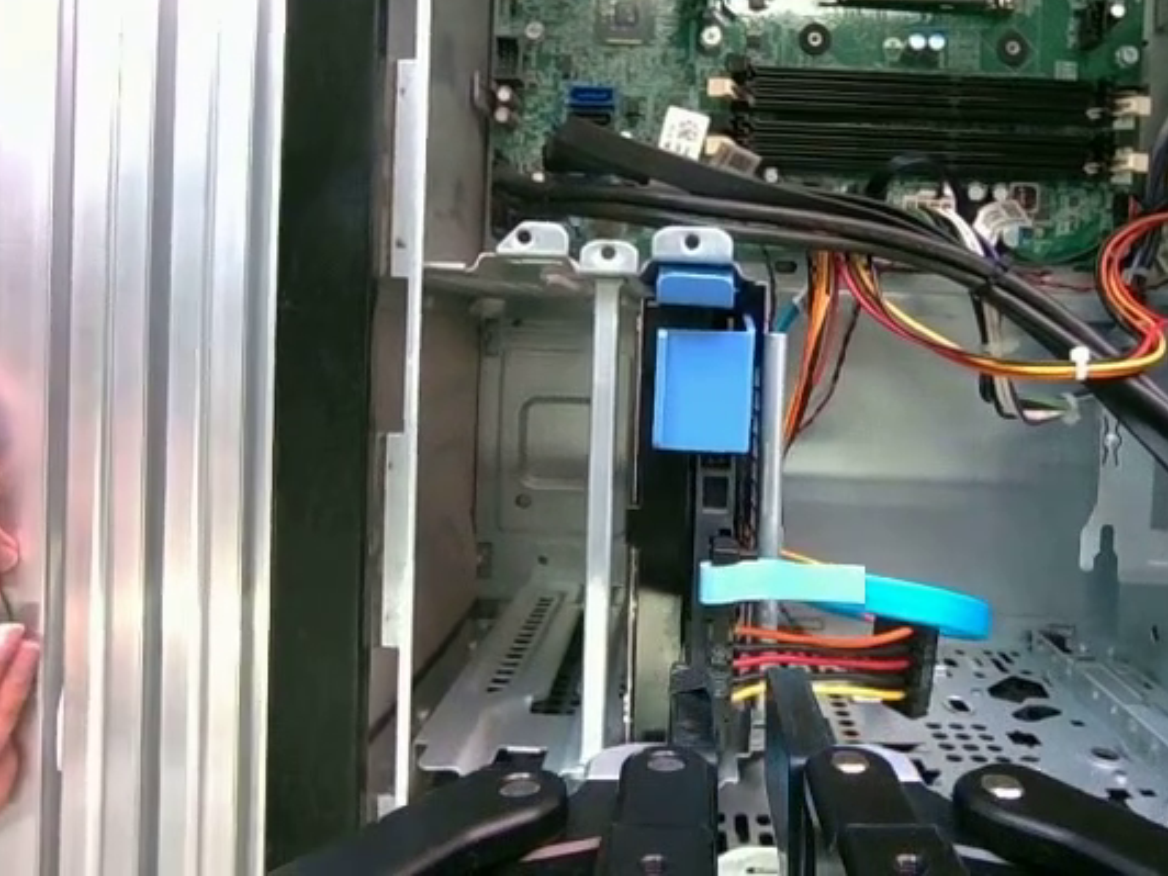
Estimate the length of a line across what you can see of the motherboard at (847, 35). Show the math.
Real span: about 24.4 cm
Edge pixels: (497, 26), (1142, 44)
Span in the image = sqrt((1142 - 497)^2 + (44 - 26)^2) = 645 px
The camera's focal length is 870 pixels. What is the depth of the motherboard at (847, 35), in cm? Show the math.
Distance = focal length * real span / span in the image = 870 * 24.4 / 645 = 32.9 cm
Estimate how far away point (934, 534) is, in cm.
34.6
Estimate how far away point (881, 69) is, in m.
0.325
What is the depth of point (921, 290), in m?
0.343
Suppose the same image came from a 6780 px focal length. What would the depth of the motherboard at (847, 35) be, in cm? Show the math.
Distance = focal length * real span / span in the image = 6780 * 24.4 / 645 = 256.5 cm
